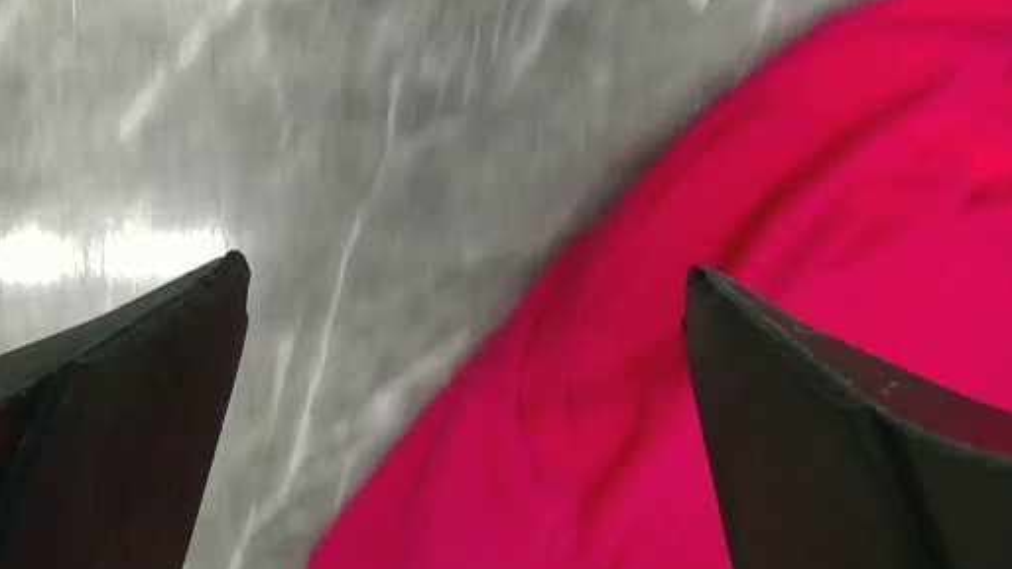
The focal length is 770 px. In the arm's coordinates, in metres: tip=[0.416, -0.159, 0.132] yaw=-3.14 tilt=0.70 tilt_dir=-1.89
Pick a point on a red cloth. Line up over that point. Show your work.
Red cloth: pixel (912, 182)
Going straight down, the gripper lands at: (391, 165)
Offset right in the picture ~ 0.202 m
Offset up in the picture ~ -0.011 m
Picture right, in the arm's axes = (cos(yaw), sin(yaw)) = (cos(-3.14), sin(-3.14)) = (-1.000, -0.002)
Picture up, in the arm's axes = (-sin(yaw), cos(yaw)) = (0.002, -1.000)
Move = offset right * picture right + offset up * picture up = 0.202 * (-1.000, -0.002) + (-0.011) * (0.002, -1.000) = (-0.202, 0.011) m
New position = tip + move = (0.416, -0.159) + (-0.202, 0.011) = (0.214, -0.148) m
Distance to move = sqrt((-0.202)**2 + 0.011**2) = 0.202 m
Already lined up (within 0.02 m)? 0.202 >= 0.02, so no
